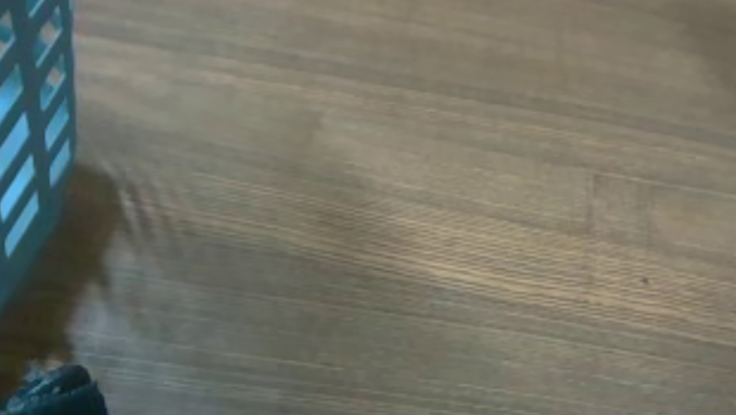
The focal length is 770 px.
Query: I'd like to know which is nearer the camera: the point at (252, 366) or the point at (150, 34).
Result: point at (252, 366)
Query: Could you estimate how much farther the point at (589, 103) is from the camera than the point at (601, 254) (centimeters)? Round it. Number only.
Result: 8
Query: need distance the point at (274, 39) to the point at (658, 129)
Use centimeters. Round it. Number only.
Result: 25
Query: Tell me the distance between the camera and the point at (658, 129). Use centimeters. Round it. Number only.
Result: 48
Query: Compute the depth of the point at (274, 39) in camera coordinates. Use centimeters. Round it. Number only.
Result: 49
Query: What is the distance between the camera and the point at (582, 164) (centimeters)? Round it. Number only.
Result: 45
